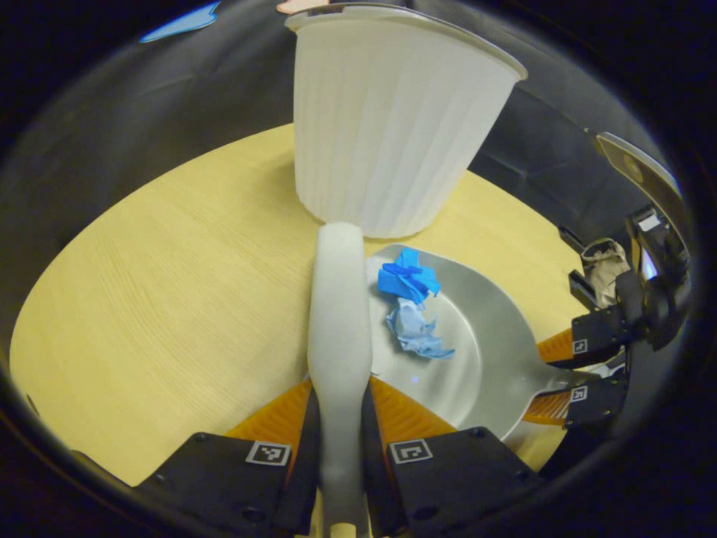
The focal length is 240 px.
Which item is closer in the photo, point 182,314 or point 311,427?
point 311,427

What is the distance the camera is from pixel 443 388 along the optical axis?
17.4 cm

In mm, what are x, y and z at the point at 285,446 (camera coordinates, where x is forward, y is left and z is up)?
(64, 26, -77)

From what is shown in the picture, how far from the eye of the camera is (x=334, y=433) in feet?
0.312

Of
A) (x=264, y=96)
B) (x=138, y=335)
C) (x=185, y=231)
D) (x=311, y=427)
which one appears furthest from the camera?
(x=264, y=96)

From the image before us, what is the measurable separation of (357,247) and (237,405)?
6.62 inches

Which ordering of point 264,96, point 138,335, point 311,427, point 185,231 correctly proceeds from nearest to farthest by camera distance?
point 311,427 → point 138,335 → point 185,231 → point 264,96

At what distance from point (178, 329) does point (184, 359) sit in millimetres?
31

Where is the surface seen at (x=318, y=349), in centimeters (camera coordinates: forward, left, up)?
(12.4, 2.2, -5.1)

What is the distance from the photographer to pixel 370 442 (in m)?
0.074

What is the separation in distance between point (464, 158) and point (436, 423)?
0.217m

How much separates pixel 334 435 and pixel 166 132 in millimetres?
519

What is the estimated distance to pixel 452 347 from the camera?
0.200m

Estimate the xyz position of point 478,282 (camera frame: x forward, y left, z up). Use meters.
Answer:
(0.213, -0.118, -0.014)

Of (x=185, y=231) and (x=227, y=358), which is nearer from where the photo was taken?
(x=227, y=358)

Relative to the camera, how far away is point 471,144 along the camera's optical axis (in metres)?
0.159

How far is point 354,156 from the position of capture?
17.5 centimetres

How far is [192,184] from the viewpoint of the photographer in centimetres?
28.0

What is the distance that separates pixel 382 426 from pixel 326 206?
0.732ft

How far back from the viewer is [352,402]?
108mm

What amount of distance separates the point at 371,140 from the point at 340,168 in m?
0.044

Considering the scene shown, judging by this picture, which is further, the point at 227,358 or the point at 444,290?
the point at 444,290

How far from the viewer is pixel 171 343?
152mm
